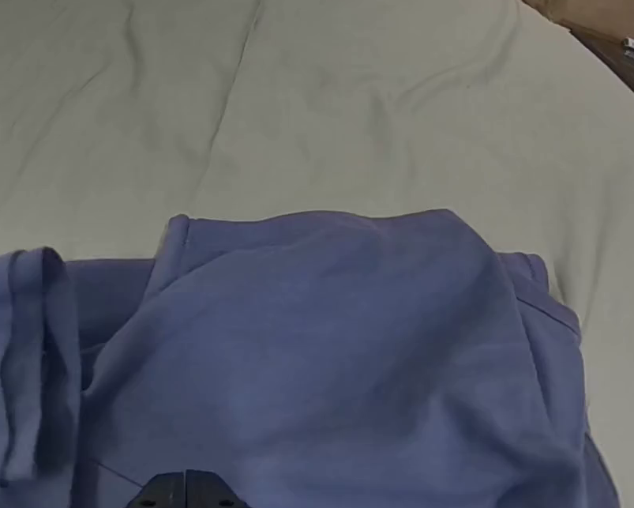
- viewer distance to the shirt seen at (x=324, y=385): 169 mm
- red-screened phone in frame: false
